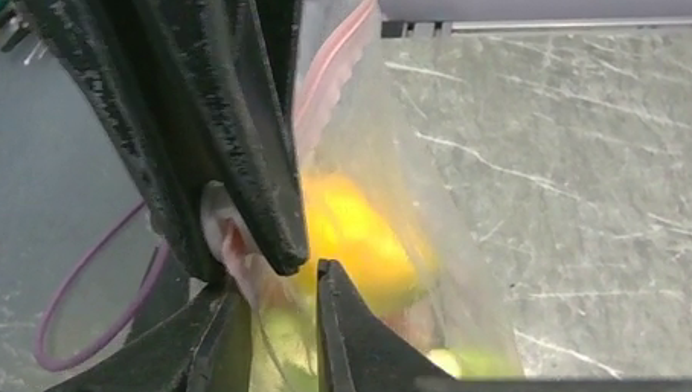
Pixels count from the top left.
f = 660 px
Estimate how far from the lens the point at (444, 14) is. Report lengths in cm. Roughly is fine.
73 centimeters

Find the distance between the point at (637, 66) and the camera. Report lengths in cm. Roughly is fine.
61 centimeters

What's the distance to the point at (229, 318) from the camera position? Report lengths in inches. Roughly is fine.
4 inches

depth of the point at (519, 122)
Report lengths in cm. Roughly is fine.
59 centimeters

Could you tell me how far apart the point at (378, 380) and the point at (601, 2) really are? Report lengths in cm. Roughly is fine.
69 centimeters

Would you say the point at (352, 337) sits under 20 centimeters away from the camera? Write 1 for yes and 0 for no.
1

